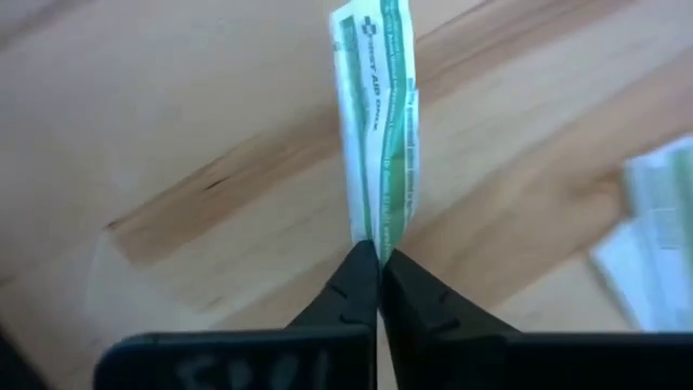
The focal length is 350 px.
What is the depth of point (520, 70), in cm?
10.5
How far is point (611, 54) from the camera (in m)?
0.106
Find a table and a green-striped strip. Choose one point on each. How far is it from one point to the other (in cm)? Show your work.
Table: pixel (162, 108), depth ≈ 10.1 cm
Green-striped strip: pixel (381, 129), depth ≈ 9.5 cm
Gap in the image plane ≈ 6.3 cm
Depth gap = 10.1 - 9.5 = 0.6 cm
Distance = sqrt(gap in the image plane^2 + depth gap^2) = sqrt(6.3^2 + 0.6^2) = 6.3 cm
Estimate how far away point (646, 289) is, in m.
0.119
